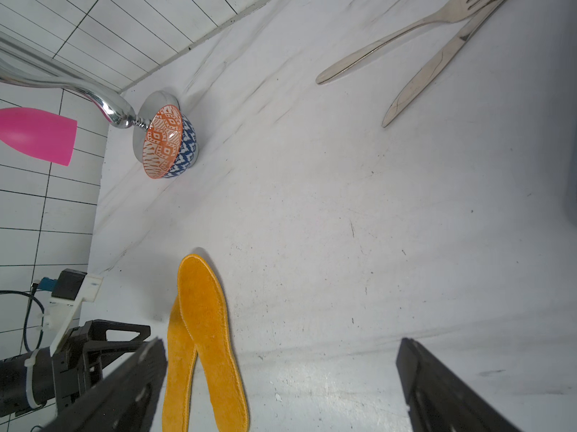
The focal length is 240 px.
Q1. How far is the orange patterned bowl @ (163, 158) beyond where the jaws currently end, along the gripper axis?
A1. 38.2 centimeters

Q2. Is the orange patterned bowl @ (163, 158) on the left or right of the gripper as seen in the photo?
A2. left

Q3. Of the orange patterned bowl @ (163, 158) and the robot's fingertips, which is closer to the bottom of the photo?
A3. the robot's fingertips

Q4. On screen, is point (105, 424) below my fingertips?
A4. yes

